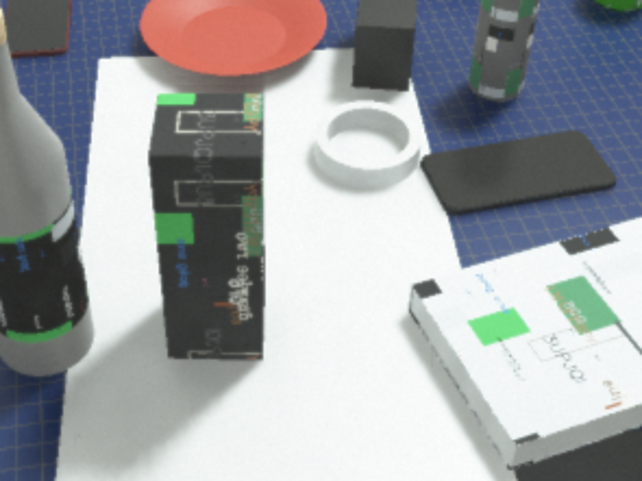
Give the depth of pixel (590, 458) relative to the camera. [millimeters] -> 1724 mm
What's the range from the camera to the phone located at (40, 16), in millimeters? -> 1137 mm
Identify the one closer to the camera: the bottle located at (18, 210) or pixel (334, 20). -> the bottle located at (18, 210)
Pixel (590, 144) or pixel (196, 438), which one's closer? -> pixel (196, 438)
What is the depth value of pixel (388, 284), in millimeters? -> 889 mm
